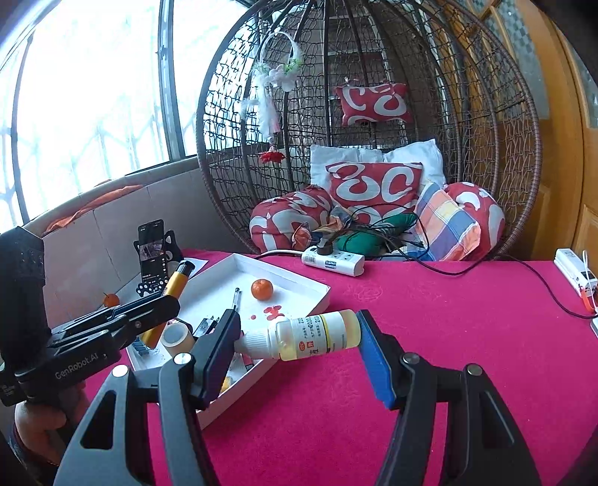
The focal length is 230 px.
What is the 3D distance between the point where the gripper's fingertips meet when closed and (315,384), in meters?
0.18

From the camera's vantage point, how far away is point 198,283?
448 mm

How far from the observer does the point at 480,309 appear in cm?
28.7

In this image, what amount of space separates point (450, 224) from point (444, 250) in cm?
6.7

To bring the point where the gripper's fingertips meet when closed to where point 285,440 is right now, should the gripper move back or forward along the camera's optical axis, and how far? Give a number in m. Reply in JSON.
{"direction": "forward", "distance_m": 0.061}

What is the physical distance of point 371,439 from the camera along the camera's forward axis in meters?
0.17

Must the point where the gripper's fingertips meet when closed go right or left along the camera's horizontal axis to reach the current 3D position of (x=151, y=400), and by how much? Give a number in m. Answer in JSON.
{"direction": "left", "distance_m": 0.055}

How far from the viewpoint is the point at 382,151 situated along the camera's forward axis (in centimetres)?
92.2

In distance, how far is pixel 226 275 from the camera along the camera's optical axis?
497 millimetres

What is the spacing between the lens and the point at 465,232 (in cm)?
39.6

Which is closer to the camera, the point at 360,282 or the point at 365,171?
the point at 360,282

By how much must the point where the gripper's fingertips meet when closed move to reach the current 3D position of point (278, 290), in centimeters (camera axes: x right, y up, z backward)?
(-3.6, -3.6, -30.9)

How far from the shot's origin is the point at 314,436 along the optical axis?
19.1 cm

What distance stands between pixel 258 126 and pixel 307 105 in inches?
10.40

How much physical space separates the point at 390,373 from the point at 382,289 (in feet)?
1.15

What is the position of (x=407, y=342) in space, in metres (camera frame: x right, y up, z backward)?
(0.158, -0.127, -0.281)

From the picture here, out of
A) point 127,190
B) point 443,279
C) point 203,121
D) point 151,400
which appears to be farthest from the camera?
point 203,121

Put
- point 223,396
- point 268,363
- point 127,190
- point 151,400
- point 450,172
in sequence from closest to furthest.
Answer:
point 151,400, point 223,396, point 268,363, point 127,190, point 450,172

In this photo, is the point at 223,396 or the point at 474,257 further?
the point at 474,257

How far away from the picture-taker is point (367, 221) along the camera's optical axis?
801 mm

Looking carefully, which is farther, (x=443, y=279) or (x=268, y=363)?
(x=443, y=279)

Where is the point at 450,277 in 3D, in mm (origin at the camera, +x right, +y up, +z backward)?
(302, -49, -379)

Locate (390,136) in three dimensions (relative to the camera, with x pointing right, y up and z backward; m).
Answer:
(0.434, 0.539, -0.910)

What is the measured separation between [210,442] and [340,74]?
120.1 cm

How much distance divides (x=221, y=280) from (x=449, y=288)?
465mm

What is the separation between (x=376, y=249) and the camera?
567mm

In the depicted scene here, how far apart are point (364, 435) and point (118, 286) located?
2.177ft
